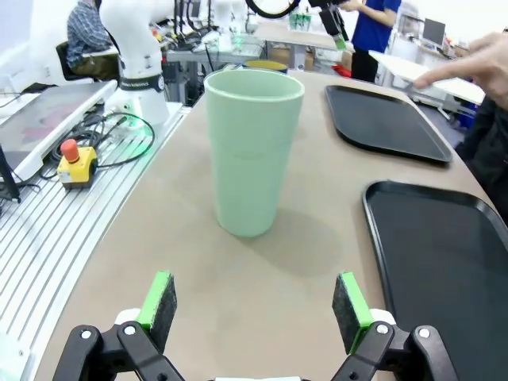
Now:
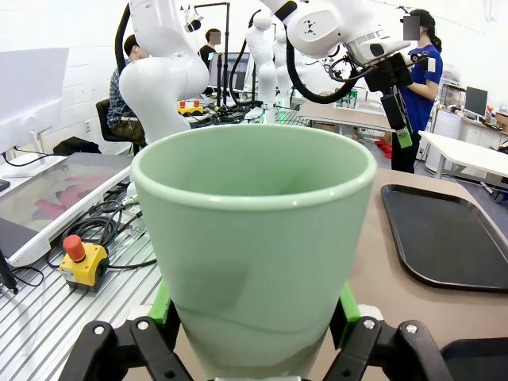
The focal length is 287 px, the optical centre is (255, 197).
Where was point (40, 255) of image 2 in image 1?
[34, 171]
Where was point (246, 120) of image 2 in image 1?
[203, 44]
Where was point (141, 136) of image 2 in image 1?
[102, 70]
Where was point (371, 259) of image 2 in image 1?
[314, 129]
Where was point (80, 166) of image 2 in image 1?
[56, 96]
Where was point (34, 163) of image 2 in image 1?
[12, 103]
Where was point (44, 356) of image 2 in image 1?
[51, 247]
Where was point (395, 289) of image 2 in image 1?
[333, 147]
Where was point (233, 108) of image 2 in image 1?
[190, 35]
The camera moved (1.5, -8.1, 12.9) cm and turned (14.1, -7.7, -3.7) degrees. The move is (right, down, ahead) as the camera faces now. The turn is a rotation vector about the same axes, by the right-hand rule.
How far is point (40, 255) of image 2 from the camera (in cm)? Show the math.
Same point in image 1: (34, 171)
Lens distortion: too large to triangulate
Depth ≈ 51.2 cm
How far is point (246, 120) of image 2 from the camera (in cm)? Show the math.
Same point in image 1: (203, 44)
Lens distortion: too large to triangulate
Depth ≈ 168.5 cm
